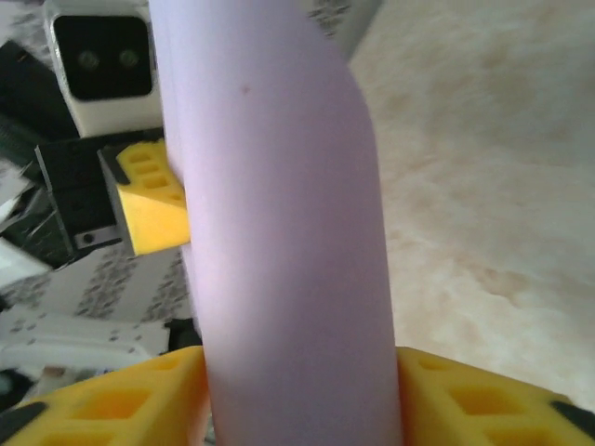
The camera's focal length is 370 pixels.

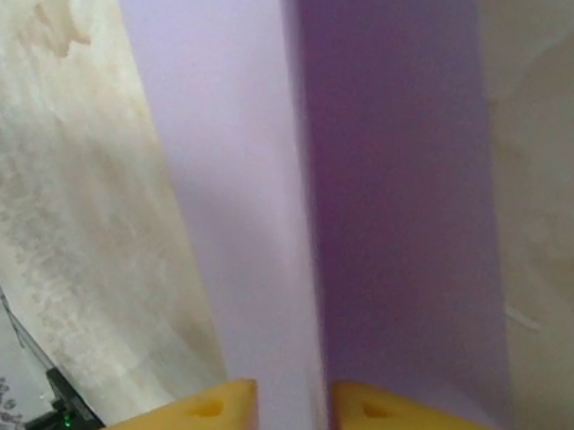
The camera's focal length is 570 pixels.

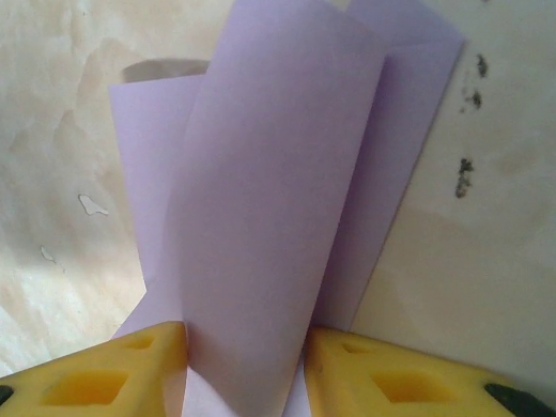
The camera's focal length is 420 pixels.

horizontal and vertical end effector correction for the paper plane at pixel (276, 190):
Right: 3 mm; up: 39 mm
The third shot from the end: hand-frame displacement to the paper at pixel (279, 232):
Left: 4 mm; up: 40 mm; back: 4 mm
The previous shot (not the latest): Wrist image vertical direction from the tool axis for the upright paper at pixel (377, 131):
Up
